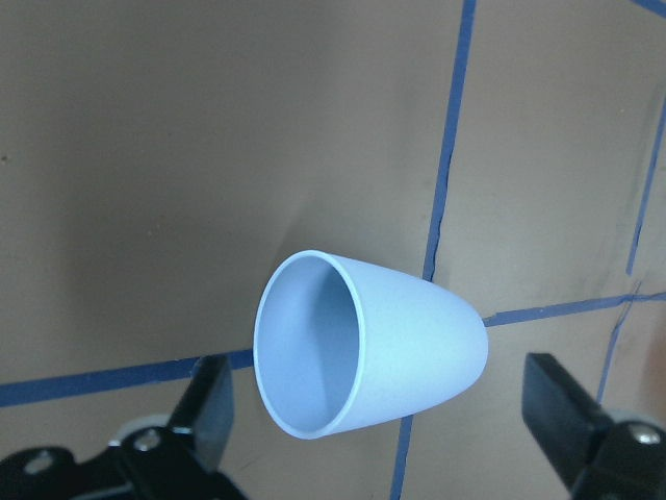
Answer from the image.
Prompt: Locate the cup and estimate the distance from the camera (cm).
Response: 395,353, 17 cm

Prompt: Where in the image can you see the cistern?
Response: Not in view.

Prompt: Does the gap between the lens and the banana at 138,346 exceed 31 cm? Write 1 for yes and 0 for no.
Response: Not in the image.

